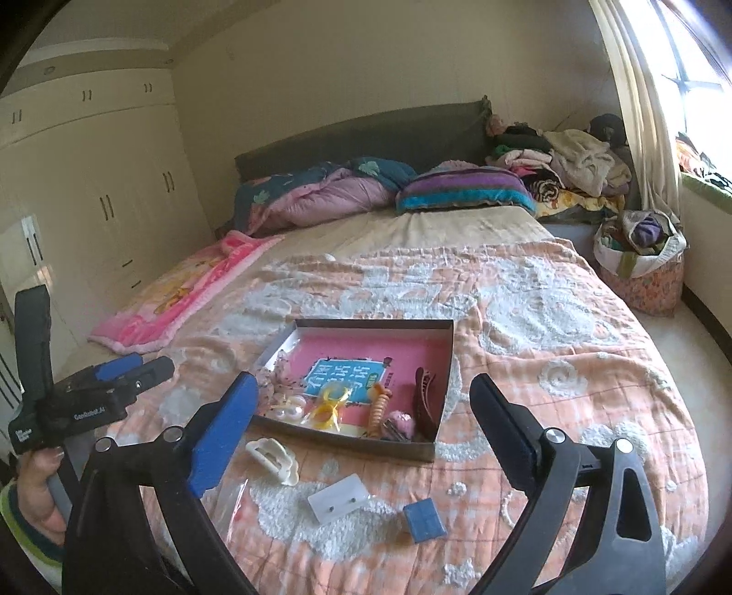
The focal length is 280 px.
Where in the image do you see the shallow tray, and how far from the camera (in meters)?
(438, 361), 0.400 meters

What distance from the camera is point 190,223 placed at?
244.6 cm

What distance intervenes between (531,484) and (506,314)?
45.2 centimetres

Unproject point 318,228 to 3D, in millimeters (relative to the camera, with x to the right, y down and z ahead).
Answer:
(-229, -363, 1372)

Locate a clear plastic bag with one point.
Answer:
[233, 499]

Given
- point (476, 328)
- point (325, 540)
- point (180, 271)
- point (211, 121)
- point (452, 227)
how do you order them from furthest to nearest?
1. point (211, 121)
2. point (180, 271)
3. point (452, 227)
4. point (476, 328)
5. point (325, 540)

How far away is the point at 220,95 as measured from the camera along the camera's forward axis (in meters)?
1.95

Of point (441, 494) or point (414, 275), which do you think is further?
point (414, 275)

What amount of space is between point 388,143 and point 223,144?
1.66 metres

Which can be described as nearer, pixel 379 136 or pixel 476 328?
pixel 476 328

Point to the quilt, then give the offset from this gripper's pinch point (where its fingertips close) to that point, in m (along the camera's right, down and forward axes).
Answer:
[571,330], offset (0.340, 0.013, 0.239)

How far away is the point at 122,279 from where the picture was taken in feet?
5.58

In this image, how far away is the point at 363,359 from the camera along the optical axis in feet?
1.46

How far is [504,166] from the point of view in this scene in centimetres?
130.4

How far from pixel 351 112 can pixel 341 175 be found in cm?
100.9

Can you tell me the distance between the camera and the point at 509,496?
0.20 m

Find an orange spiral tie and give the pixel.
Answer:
[379, 407]

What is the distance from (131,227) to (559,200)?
10.392 ft

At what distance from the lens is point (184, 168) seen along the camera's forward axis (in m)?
2.29

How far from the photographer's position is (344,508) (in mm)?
235

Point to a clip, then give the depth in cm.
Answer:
[403, 420], 28.8 cm

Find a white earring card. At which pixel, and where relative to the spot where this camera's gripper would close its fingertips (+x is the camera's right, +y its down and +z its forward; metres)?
(338,501), offset (-0.028, 0.177, 0.113)

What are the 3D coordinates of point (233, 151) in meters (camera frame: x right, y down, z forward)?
(-1.267, -1.440, 2.235)
